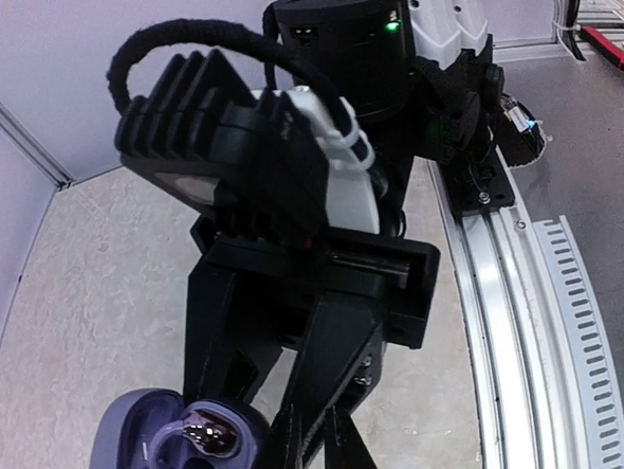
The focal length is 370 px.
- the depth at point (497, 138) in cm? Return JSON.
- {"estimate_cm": 39.5}
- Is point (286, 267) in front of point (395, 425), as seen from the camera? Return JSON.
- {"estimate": true}
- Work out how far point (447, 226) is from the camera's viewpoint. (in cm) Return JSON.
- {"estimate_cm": 35.9}
